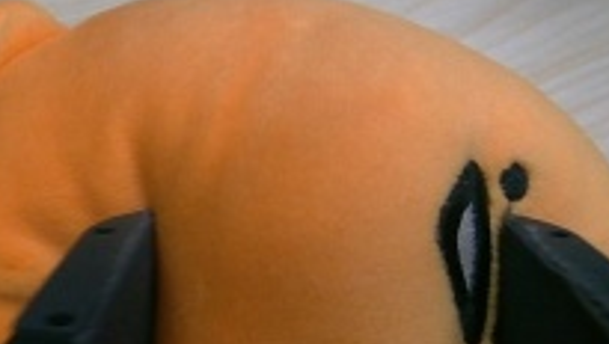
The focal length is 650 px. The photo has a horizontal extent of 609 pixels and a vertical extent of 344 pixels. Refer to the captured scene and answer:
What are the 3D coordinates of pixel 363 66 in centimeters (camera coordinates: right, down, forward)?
(1.0, -1.8, 11.4)

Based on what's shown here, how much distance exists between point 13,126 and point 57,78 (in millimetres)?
15

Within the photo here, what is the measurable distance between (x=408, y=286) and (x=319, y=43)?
0.157 ft

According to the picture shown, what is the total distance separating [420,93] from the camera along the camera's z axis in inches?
4.19

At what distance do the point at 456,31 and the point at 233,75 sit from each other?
0.17 meters

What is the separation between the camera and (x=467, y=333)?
0.301ft

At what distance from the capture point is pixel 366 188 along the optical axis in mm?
95

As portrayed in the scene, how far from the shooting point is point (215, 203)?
9.3 cm

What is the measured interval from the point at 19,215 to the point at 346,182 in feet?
0.17

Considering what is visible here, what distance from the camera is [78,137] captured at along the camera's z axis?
10.0cm

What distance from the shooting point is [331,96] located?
113 millimetres

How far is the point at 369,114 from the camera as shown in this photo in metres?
0.11

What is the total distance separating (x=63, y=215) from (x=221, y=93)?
36 millimetres

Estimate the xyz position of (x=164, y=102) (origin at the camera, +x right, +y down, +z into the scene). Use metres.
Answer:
(-0.025, -0.012, 0.116)

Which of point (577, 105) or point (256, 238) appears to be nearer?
point (256, 238)

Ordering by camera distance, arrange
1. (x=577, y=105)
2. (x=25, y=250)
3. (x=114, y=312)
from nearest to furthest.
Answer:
(x=114, y=312) → (x=25, y=250) → (x=577, y=105)

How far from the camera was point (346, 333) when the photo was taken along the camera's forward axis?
0.281 ft

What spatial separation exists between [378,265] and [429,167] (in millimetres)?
17

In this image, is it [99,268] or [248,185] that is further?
[248,185]

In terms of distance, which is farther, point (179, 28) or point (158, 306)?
point (179, 28)

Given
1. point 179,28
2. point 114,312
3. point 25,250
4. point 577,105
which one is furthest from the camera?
point 577,105

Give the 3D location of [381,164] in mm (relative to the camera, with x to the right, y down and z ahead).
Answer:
(12, -1, 103)

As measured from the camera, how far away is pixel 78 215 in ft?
0.32
